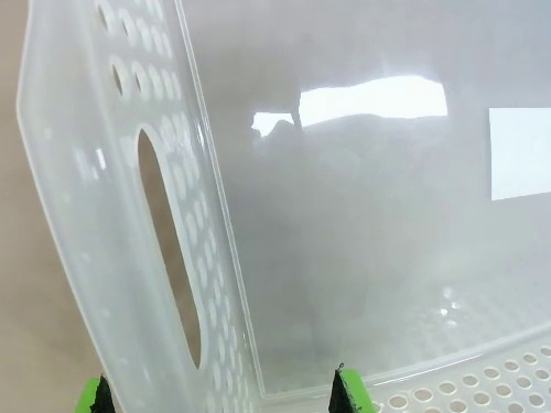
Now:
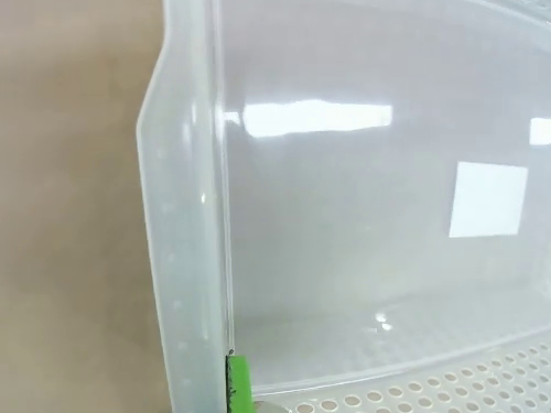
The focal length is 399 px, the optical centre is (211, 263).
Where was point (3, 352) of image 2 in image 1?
[80, 370]
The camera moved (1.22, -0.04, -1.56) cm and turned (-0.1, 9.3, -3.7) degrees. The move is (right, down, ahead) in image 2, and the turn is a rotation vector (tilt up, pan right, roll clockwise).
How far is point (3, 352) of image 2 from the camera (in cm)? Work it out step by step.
Match in image 1: (80, 370)
Lens distortion: too large to triangulate
Depth ~ 17.0 cm
